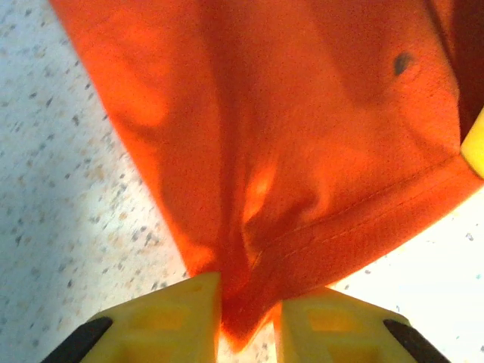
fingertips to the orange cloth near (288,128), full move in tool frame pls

Right by 15 millimeters / up by 40 millimeters / forward by 41 millimeters.

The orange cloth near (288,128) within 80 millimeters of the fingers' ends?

Yes.

